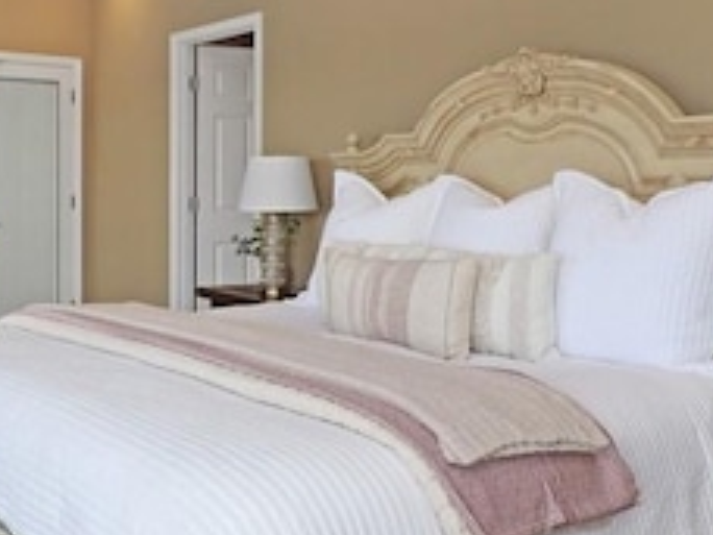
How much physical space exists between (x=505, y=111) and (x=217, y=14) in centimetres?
214

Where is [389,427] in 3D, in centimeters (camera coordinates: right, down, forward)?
(5, 30, 186)

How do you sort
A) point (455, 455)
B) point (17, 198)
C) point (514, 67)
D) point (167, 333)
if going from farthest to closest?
point (17, 198) > point (514, 67) > point (167, 333) > point (455, 455)

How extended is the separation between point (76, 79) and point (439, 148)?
328cm

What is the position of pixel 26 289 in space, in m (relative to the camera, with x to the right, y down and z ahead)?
(-2.26, 0.15, 6.17)

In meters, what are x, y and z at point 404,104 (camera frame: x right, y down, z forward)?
(0.19, -0.72, 4.18)

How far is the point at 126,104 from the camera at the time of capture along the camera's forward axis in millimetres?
5891

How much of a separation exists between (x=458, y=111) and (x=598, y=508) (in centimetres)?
210

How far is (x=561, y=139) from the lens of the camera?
11.4ft

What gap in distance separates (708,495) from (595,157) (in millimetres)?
1352

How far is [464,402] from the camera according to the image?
200 cm

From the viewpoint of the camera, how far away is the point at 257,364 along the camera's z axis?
7.63ft

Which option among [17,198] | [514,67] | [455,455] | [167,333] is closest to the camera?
[455,455]

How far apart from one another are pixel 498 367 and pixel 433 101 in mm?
1691

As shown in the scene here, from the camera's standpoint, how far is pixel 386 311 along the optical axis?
300 centimetres

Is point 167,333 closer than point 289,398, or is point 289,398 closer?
point 289,398

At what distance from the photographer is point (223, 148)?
18.7ft

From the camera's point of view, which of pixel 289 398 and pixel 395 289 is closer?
pixel 289 398

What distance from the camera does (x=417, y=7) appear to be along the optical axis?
161 inches

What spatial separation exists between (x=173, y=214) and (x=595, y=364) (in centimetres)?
341

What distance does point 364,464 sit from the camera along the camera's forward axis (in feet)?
5.72

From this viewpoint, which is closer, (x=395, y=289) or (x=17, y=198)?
(x=395, y=289)

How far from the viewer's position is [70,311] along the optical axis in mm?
3163
